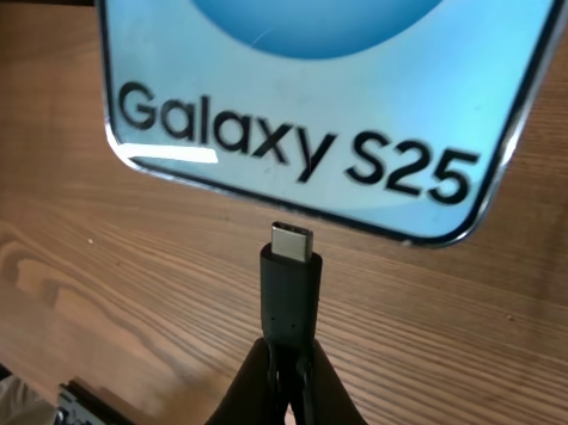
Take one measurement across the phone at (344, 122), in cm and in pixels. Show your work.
Real span ≈ 7.2 cm
Endpoints: (107, 122), (523, 122)
Span in the image = 523 - 107 = 416 px
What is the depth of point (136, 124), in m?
0.07
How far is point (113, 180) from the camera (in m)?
0.50
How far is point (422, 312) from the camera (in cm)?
29.7
